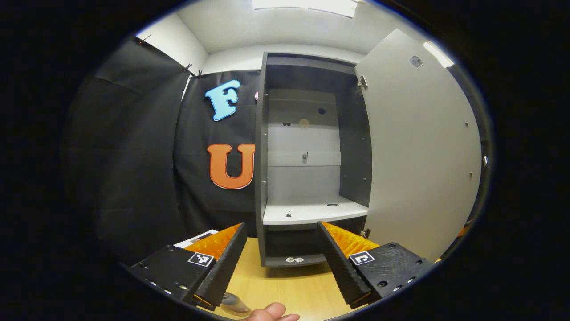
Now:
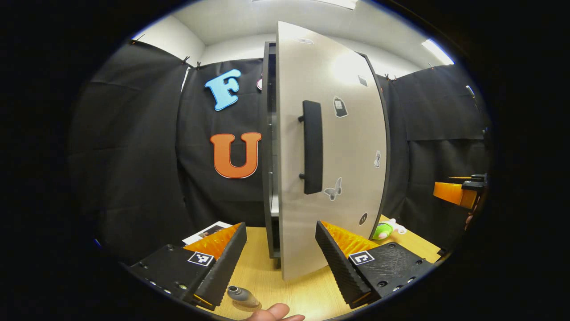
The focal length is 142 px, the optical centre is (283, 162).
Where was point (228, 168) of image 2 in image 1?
[224, 178]
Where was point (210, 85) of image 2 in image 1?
[210, 95]
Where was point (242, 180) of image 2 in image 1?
[236, 191]
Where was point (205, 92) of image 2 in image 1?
[204, 102]
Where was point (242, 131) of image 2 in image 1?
[239, 142]
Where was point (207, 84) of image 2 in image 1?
[207, 94]
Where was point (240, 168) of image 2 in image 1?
[235, 179]
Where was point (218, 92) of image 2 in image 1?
[218, 103]
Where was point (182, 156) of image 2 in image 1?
[179, 163]
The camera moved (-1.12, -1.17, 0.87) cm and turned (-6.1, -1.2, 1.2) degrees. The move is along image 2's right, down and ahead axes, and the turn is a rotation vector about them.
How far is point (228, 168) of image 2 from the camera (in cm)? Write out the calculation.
Same point in image 1: (224, 178)
Lens distortion: small
Corrected for the turn = (224, 178) rotated by (6.1, 1.2, -1.2) degrees = (228, 164)
Parallax in y = 164 − 168 = -4 px, too small to triangulate
Depth ≈ 78.7 cm
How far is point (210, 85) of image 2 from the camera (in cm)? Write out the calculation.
Same point in image 1: (210, 95)
Lens distortion: too large to triangulate
Depth ≈ 75.1 cm
